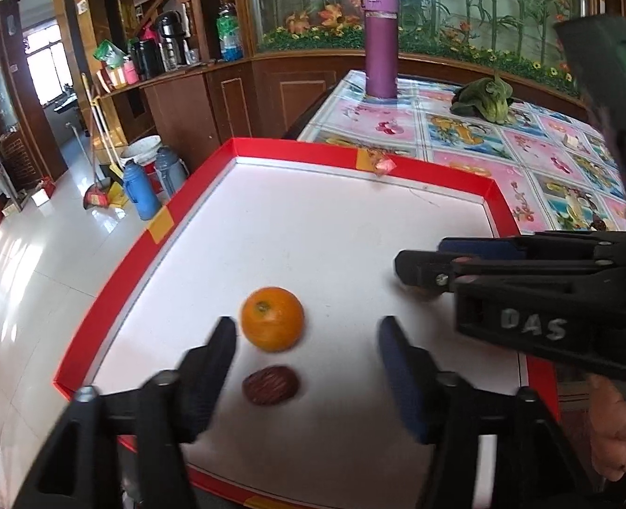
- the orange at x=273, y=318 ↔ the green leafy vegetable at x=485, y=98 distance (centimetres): 48.8
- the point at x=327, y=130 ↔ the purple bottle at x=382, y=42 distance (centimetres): 24.4
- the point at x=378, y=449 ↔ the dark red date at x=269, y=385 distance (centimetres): 6.0
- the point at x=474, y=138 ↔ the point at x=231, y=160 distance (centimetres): 33.5
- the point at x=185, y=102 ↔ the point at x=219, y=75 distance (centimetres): 22.7
